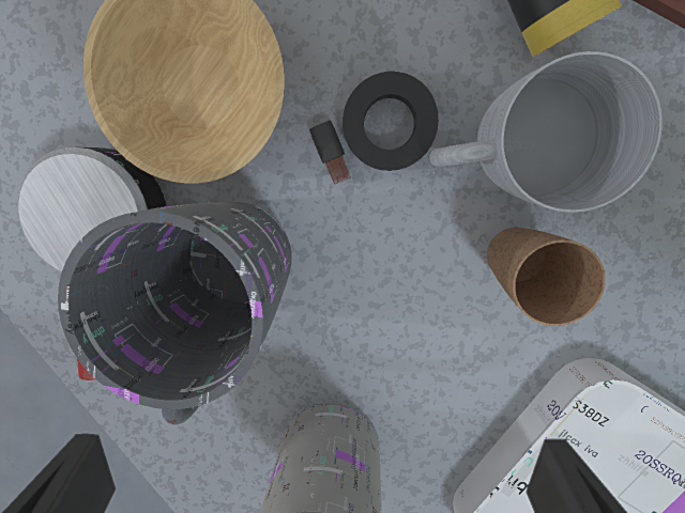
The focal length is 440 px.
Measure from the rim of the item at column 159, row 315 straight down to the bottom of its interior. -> 11.6 cm
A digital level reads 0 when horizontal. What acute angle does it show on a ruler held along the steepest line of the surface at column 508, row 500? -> 0°
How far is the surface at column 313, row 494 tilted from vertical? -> 0°
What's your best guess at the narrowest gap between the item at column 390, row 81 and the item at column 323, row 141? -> 0.4 cm
